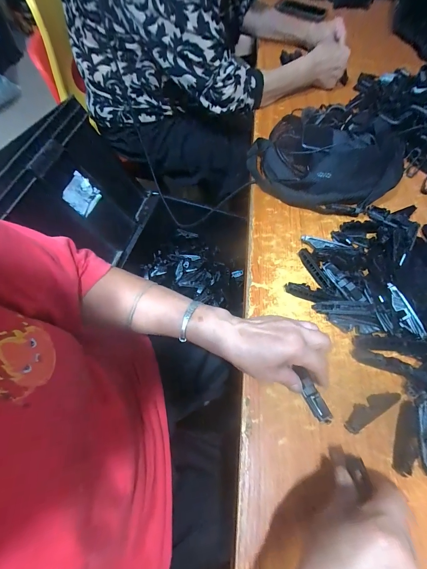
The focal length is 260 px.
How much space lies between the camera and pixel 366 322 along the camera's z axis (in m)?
0.36

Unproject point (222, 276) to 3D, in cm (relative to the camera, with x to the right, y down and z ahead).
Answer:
(3.0, -2.8, 87.9)

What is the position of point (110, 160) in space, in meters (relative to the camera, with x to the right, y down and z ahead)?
(-0.294, -0.353, 0.742)

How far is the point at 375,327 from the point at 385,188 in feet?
0.89

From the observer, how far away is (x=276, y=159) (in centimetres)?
49.6

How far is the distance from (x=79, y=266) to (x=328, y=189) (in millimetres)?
427

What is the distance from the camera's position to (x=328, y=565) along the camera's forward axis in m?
0.19

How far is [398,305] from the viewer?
0.36 m

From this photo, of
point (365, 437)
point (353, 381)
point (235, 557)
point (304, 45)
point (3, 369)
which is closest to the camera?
point (3, 369)

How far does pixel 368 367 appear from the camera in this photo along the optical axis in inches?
14.00

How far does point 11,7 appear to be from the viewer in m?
1.55

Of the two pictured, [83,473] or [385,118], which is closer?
[83,473]

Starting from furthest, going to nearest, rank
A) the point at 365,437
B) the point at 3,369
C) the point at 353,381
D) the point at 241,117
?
1. the point at 241,117
2. the point at 353,381
3. the point at 365,437
4. the point at 3,369

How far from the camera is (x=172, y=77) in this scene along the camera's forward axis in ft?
1.88

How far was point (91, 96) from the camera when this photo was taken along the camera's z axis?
0.67m

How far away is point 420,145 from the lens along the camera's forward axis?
0.54 meters

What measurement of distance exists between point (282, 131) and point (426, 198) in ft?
1.05

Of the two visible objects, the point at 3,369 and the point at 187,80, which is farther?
the point at 187,80

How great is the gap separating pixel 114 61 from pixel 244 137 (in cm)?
34.8

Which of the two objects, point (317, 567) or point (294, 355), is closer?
point (317, 567)

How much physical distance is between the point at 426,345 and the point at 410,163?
1.351 feet

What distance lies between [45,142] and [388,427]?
0.81 m

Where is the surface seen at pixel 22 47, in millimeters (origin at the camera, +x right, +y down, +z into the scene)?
(-1290, -1605, 1755)
